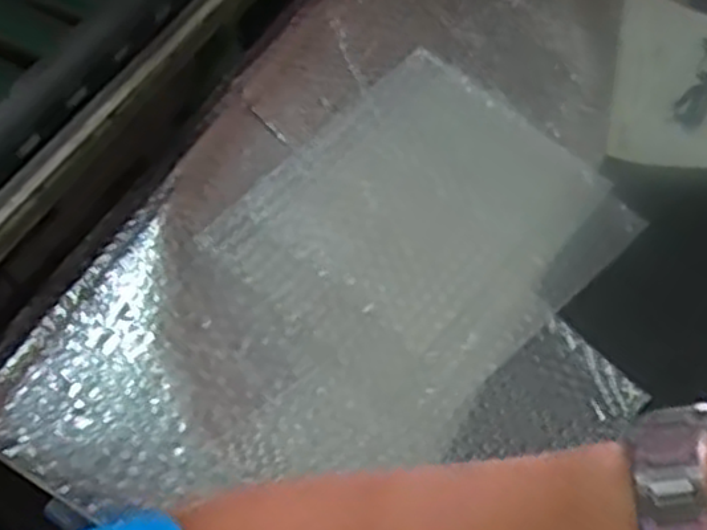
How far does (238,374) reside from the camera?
0.700 m

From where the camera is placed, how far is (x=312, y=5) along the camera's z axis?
85.8cm

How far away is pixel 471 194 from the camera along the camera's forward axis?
2.584 ft

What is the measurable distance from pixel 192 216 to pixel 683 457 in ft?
1.720

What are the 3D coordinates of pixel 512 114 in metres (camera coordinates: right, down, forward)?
(0.146, -0.138, 0.850)

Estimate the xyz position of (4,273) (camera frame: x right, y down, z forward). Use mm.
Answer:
(-237, 6, 633)

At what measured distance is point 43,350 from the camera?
65.9cm

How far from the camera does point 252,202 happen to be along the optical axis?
2.451 feet

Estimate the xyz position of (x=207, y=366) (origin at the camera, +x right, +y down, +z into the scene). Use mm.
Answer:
(-109, 76, 692)

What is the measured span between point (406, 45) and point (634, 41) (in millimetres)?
234

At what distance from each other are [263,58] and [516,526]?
62.2 cm

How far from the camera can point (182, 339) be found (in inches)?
26.86

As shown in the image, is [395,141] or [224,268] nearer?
[224,268]

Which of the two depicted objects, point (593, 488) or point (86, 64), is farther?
point (86, 64)

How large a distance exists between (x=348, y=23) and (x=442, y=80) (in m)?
0.103

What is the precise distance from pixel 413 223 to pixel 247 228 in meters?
0.136

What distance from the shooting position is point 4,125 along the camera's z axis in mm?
589

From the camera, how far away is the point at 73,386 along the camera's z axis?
2.139ft

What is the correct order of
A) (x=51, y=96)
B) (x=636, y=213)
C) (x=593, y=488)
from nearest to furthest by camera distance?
1. (x=593, y=488)
2. (x=51, y=96)
3. (x=636, y=213)

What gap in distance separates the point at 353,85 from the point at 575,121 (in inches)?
8.50

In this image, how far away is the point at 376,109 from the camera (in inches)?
32.38

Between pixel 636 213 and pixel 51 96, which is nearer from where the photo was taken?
pixel 51 96

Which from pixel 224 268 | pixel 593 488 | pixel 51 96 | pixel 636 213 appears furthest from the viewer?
pixel 636 213
